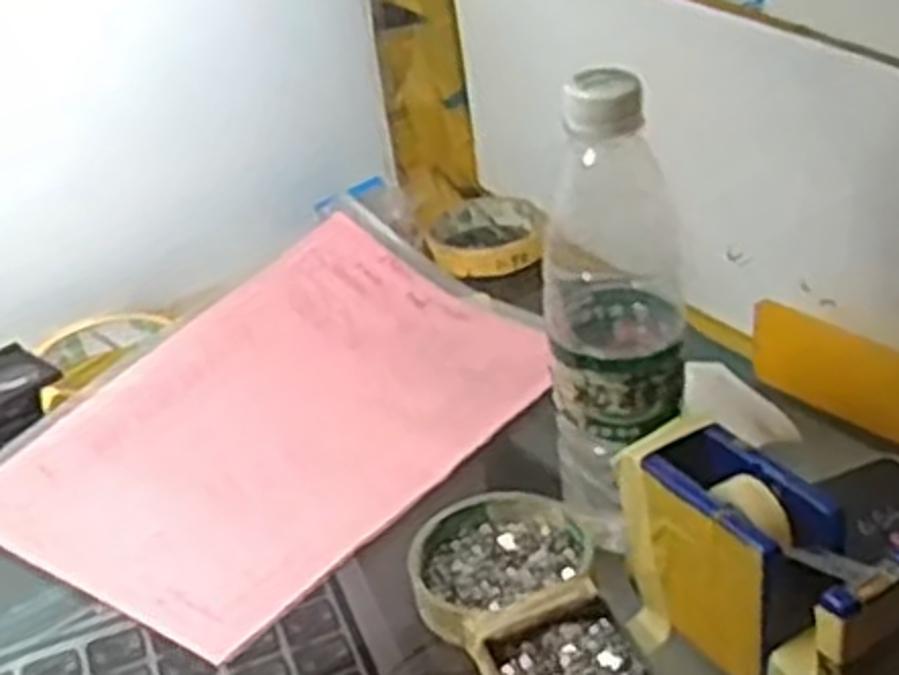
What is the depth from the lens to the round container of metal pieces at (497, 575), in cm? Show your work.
Edge pixels: (416, 608), (570, 513)
Actual size across the view ≈ 8.3 cm
Size in pixels = √((570 - 416)² + (608 - 513)²) = 181 px
Focal length ≈ 1260 px
Distance = focal length × actual size / size in pixels = 1260 × 8.3 / 181 = 57.8 cm
